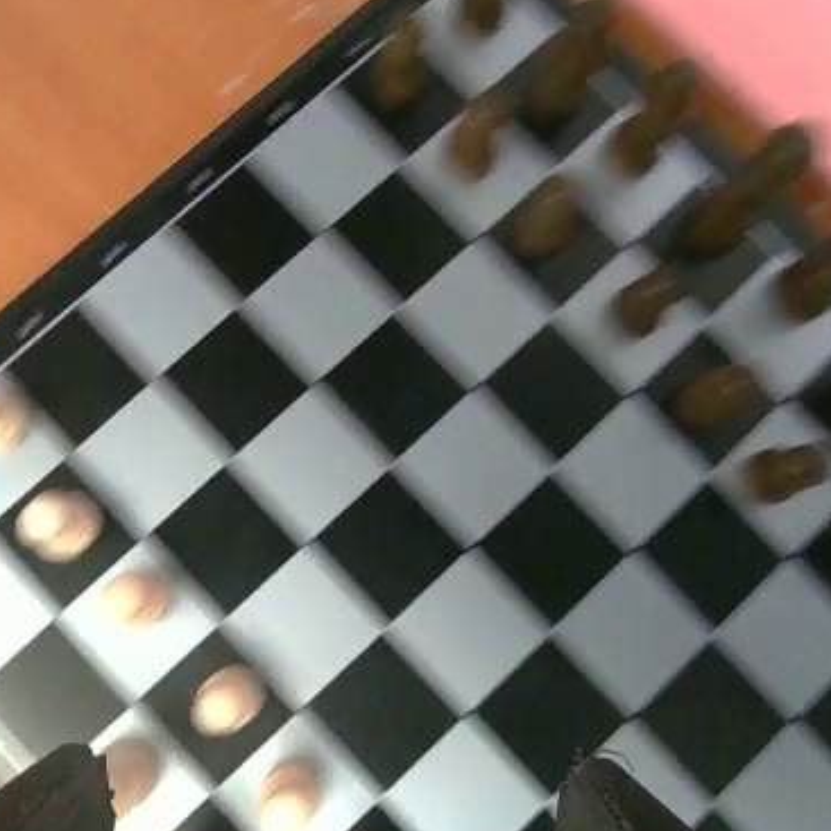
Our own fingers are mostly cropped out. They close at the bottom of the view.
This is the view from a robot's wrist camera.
Input: How far left/right must the TCP travel to sit in line with the glossy black-and-white checkered board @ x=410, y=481?
Output: 0.7 in right
Input: How far away along the pointing direction is the glossy black-and-white checkered board from the gripper fingertips?
Output: 6.1 in
